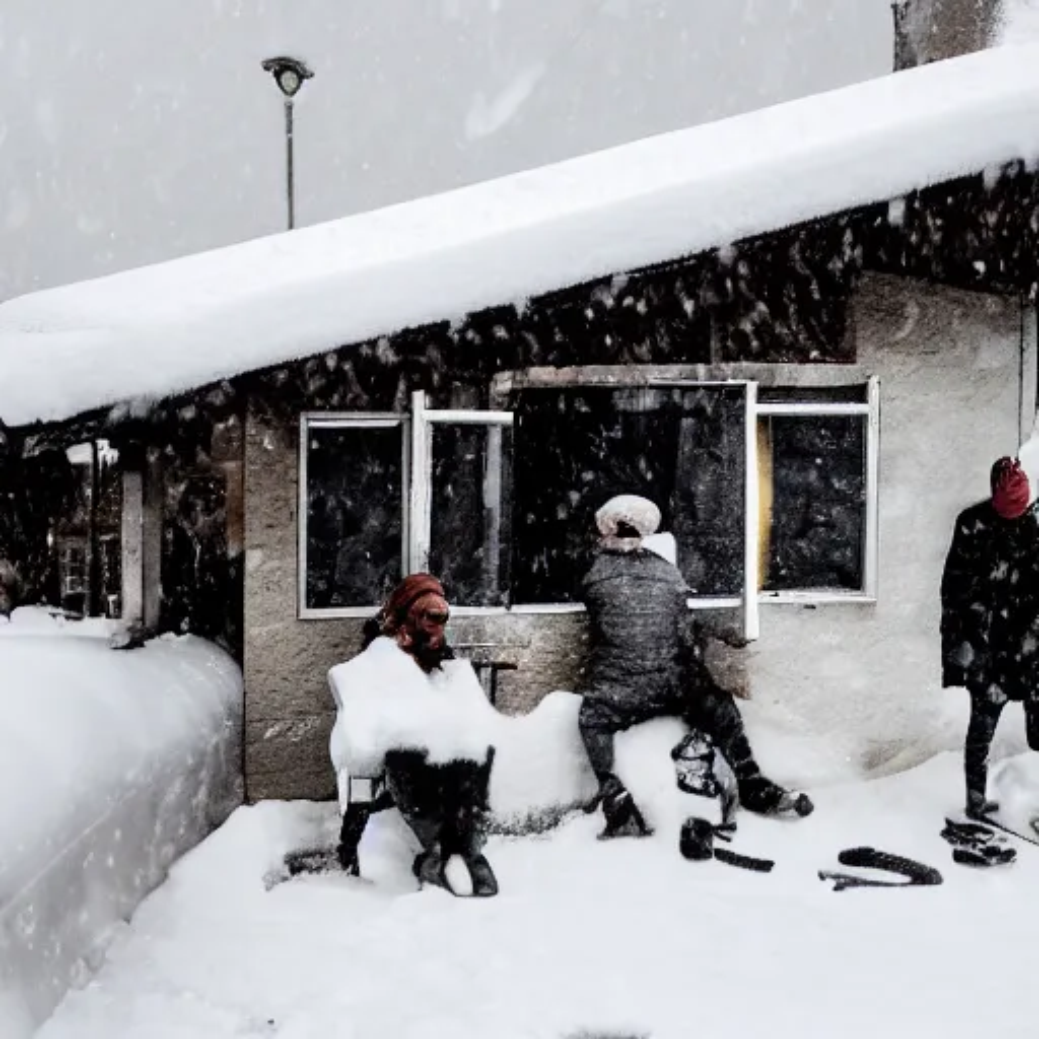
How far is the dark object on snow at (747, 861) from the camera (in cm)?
556.6
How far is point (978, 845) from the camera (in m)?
5.70
